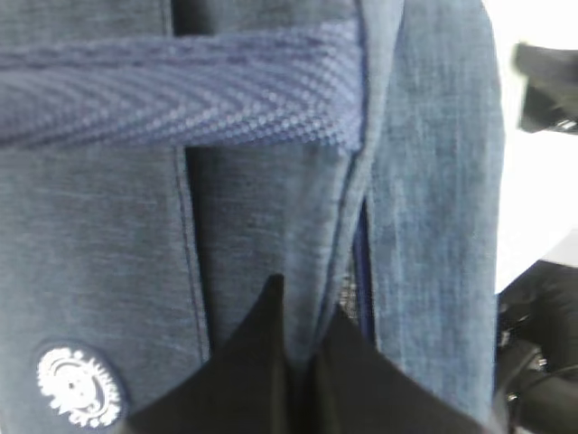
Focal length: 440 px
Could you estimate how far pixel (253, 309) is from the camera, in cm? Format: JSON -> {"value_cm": 10.0}
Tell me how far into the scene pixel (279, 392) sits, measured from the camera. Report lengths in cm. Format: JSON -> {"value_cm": 6.9}
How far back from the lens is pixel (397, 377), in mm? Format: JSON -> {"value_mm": 74}
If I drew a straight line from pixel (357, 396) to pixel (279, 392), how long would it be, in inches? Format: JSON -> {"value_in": 0.5}
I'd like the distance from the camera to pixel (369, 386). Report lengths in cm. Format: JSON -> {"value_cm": 7.0}
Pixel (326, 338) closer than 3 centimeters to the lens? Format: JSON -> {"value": false}
